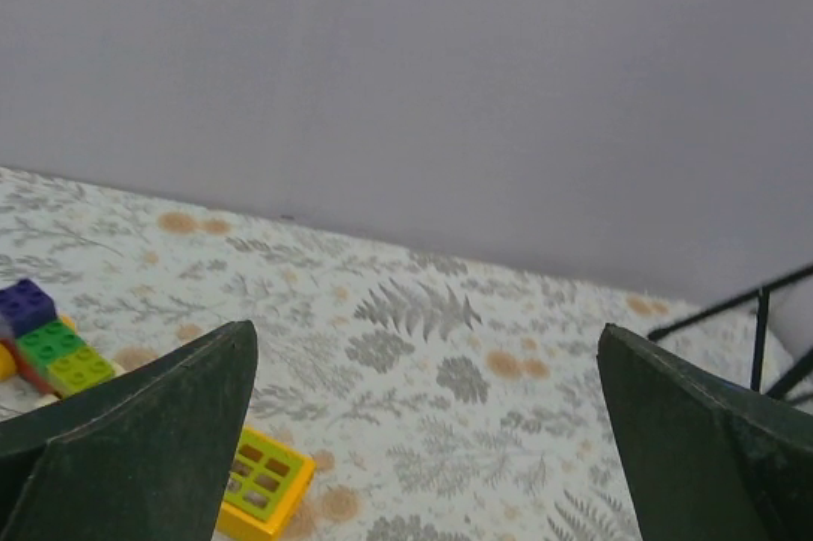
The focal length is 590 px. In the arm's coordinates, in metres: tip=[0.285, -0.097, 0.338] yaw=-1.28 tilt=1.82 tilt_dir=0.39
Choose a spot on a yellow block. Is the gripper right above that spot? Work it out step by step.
Yellow block: at (266, 480)
Where the gripper would land: below the image
Error right in the image: about -0.022 m
Error up in the image: about 0.139 m
Image right, in the arm's axes = (cos(yaw), sin(yaw)) = (cos(-1.28), sin(-1.28)) = (0.287, -0.958)
Image up, in the arm's axes = (-sin(yaw), cos(yaw)) = (0.958, 0.287)
Move = error right * image right + error up * image up = -0.022 * (0.287, -0.958) + 0.139 * (0.958, 0.287) = (0.127, 0.061) m
New position = tip + move = (0.285, -0.097) + (0.127, 0.061) = (0.412, -0.036) m
Length of the move = sqrt(0.127^2 + 0.061^2) = 0.141 m
Lined up (within 0.02 m)? 0.141 >= 0.02, so no
